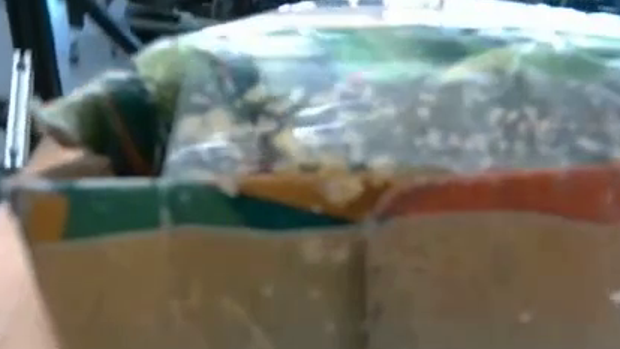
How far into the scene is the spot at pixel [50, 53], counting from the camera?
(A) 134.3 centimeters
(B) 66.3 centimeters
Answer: B
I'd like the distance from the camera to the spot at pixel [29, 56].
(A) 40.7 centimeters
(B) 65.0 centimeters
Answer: B
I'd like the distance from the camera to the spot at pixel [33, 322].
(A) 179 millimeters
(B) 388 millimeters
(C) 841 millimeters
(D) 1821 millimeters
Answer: B
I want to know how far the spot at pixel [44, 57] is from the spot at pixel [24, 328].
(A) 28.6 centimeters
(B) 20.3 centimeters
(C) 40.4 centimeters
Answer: C
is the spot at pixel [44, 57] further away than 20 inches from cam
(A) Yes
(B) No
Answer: A
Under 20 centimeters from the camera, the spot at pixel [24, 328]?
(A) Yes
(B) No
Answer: B
